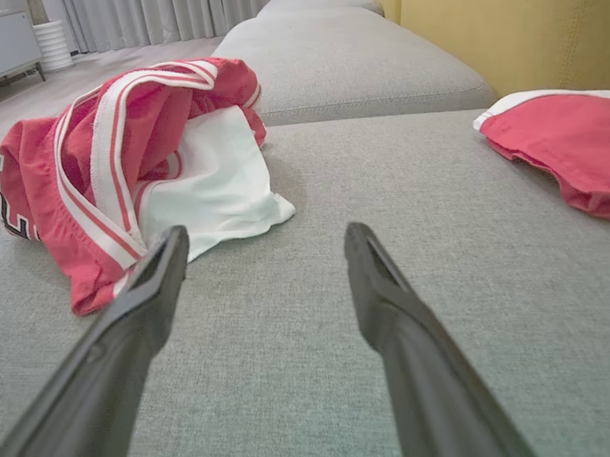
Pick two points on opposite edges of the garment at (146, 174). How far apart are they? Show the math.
True size ≈ 19.7 cm
Edges: (16, 234), (261, 122)
Size in pixels = sqrt((261 - 16)^2 + (234 - 122)^2) = 269 px
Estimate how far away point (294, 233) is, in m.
0.253
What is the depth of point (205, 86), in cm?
24.4
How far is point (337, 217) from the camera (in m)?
0.262
